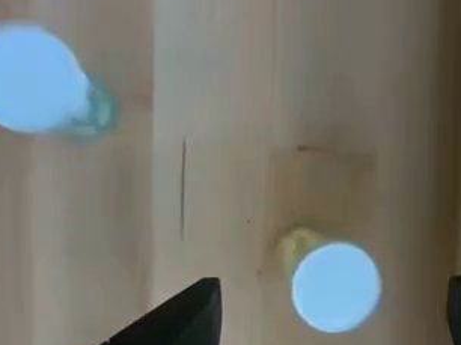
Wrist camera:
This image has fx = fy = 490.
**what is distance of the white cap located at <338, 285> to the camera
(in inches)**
5.1 in

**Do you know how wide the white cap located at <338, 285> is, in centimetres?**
2.4 cm

